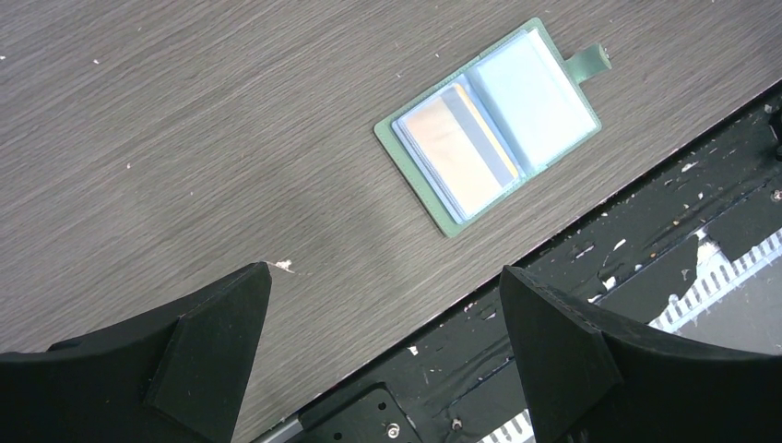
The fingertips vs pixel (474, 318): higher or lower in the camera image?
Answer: higher
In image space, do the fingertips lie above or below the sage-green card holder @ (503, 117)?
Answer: below
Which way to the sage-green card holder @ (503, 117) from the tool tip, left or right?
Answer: right
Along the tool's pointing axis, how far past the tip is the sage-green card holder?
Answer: 17.4 cm
